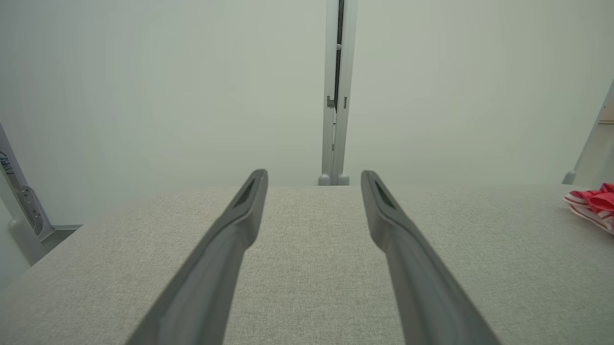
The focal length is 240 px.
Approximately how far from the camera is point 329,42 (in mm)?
660

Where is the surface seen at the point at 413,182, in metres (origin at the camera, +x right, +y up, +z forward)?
(0.390, -0.066, 0.856)

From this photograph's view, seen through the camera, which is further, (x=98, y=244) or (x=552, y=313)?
(x=98, y=244)

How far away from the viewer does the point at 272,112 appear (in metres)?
0.727

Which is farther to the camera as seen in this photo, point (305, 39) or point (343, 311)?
point (305, 39)

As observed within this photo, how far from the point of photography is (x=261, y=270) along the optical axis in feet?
0.903

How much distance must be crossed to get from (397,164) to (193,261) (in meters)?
0.836

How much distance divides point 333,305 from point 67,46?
0.912 m

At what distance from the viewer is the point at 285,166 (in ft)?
2.621

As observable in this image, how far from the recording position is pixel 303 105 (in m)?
0.724

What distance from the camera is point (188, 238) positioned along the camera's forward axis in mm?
326

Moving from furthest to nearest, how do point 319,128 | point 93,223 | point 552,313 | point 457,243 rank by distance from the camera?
point 319,128
point 93,223
point 457,243
point 552,313

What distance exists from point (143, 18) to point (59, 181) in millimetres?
615

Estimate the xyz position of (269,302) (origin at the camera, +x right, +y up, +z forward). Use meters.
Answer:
(-0.038, -0.143, 0.239)

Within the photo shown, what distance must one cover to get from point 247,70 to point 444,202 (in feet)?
1.958

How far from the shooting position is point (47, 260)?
0.297 m

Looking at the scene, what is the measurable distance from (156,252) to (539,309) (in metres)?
0.445

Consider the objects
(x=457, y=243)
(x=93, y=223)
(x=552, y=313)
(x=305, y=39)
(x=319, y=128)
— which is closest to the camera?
(x=552, y=313)

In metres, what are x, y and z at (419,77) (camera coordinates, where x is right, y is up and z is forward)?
(0.344, 0.264, 0.709)

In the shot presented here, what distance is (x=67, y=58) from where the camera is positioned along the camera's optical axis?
61.9 cm

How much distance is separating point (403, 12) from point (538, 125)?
649 millimetres

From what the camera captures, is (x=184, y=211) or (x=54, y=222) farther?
(x=54, y=222)

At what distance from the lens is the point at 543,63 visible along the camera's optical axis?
0.717 m
